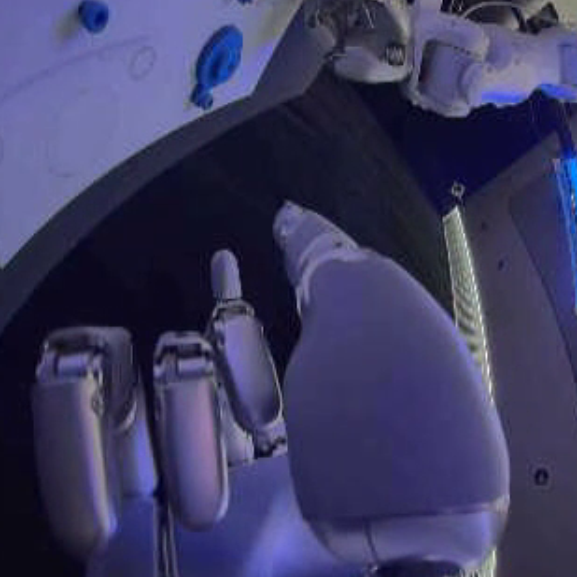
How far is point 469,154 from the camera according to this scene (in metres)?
2.19

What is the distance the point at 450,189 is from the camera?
2486 millimetres

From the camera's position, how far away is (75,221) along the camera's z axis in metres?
0.20

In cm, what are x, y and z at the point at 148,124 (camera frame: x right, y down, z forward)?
(-13.7, -13.1, 20.9)

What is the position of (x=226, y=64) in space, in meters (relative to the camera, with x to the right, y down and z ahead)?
(-0.064, -0.187, 0.221)

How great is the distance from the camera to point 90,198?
20.6 cm

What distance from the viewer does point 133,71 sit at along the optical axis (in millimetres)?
146

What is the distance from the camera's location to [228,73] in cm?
23.6

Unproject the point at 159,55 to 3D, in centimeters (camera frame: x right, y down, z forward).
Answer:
(-10.4, -15.2, 15.7)

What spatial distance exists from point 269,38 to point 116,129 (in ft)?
0.77

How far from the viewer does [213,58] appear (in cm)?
20.8

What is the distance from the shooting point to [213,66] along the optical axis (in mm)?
217

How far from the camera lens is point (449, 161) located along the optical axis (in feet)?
7.63
